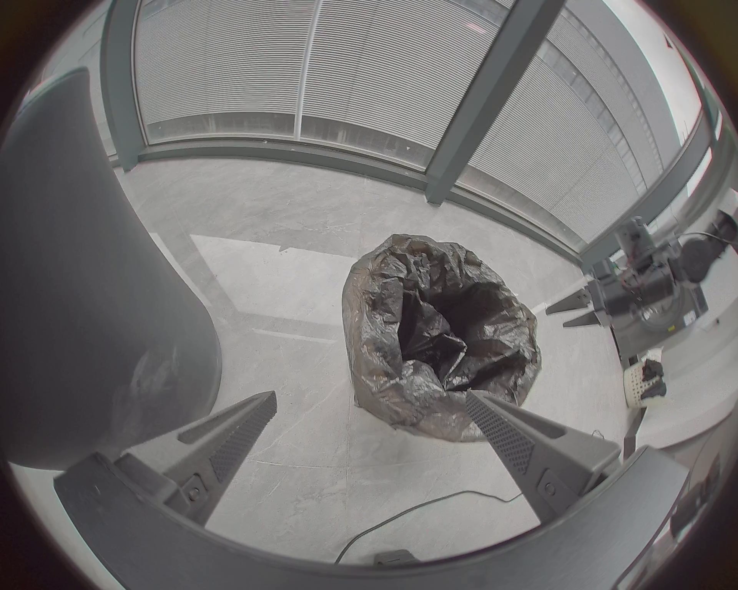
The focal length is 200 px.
1. Distance, the spot at x=363, y=211 to the spot at x=314, y=251, in metres?
About 0.240 m.
2. i need the depth for the spot at x=516, y=265
Answer in metres.
About 0.744 m.
3. What's the depth to the spot at x=426, y=426, in metres?
I'd say 0.140 m.
4. The spot at x=255, y=251 is how far from the camera, in metres?
The camera is 0.447 m from the spot at x=255, y=251.
5. Compute the depth of the spot at x=284, y=376 in camera coordinates. Answer in metres.
Looks like 0.341 m.
